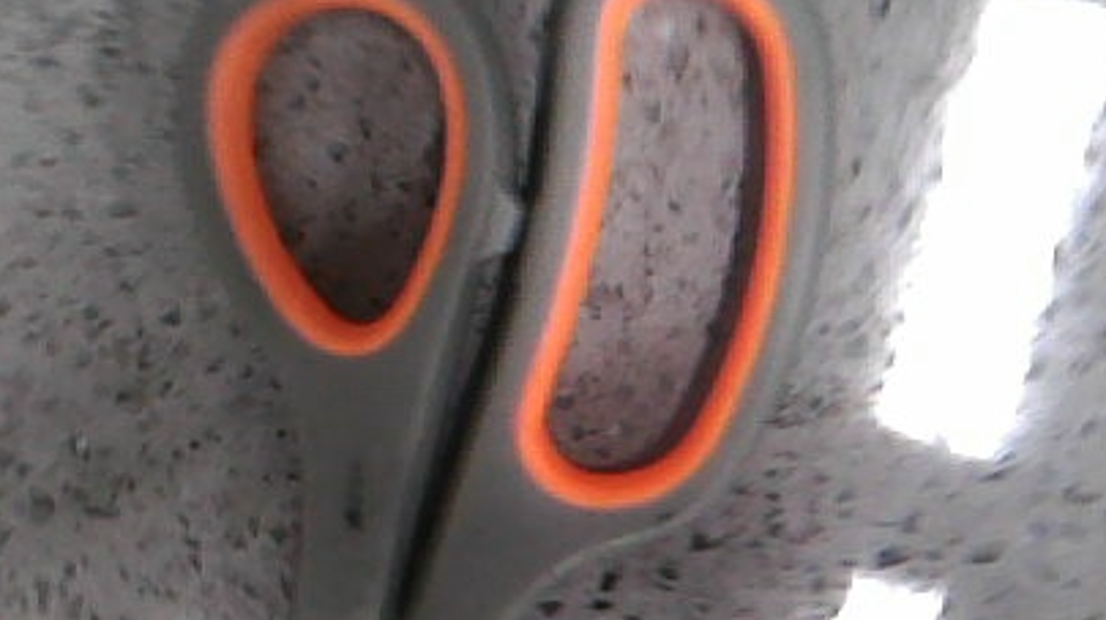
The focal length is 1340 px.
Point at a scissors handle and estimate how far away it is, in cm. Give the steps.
Pixel: (525, 512)
Edges: (500, 333), (772, 405)
Apparent span = sqrt((772 - 500)**2 + (405 - 333)**2) = 281 px
Real span ~ 3.4 cm
Depth = focal length * real span / apparent span = 1340 * 3.4 / 281 = 16.2 cm
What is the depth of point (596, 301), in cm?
17.0
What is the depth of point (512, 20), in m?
0.17
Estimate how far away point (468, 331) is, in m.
0.16
